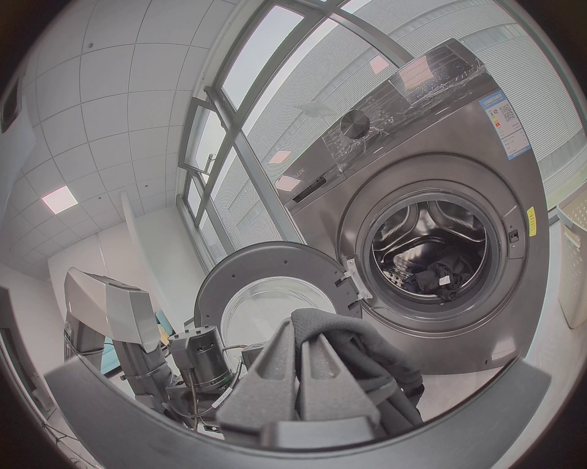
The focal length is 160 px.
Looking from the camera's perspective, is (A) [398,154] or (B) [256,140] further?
(B) [256,140]

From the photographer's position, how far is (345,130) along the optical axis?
28.0 centimetres

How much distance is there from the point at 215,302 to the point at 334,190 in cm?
39.4

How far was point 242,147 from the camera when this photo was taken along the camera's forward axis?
1.501 m

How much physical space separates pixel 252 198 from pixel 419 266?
173.4 cm

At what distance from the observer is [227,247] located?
2.592 meters

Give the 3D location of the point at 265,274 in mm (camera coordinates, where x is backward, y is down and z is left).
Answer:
(-365, 94, 67)

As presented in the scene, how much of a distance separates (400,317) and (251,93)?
2007mm

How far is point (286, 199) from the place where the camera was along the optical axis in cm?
45.8

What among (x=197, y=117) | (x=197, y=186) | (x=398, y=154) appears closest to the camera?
(x=398, y=154)

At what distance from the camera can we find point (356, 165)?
30.1cm

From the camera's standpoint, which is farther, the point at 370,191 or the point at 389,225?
the point at 389,225

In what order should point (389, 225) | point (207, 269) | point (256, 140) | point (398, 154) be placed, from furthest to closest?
point (207, 269), point (256, 140), point (389, 225), point (398, 154)

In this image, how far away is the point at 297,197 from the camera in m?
0.433

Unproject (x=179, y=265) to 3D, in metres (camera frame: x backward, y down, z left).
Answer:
(-3.127, 0.725, 2.653)

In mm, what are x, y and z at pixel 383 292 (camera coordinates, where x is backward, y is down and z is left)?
(-375, 154, -236)

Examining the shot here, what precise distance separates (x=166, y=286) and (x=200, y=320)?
363.7 cm

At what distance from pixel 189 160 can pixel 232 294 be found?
123.80 inches

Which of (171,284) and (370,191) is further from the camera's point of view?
(171,284)

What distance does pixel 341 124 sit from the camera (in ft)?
0.916

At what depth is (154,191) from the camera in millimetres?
2693

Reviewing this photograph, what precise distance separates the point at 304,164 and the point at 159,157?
3133 mm

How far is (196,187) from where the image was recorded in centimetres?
262.0
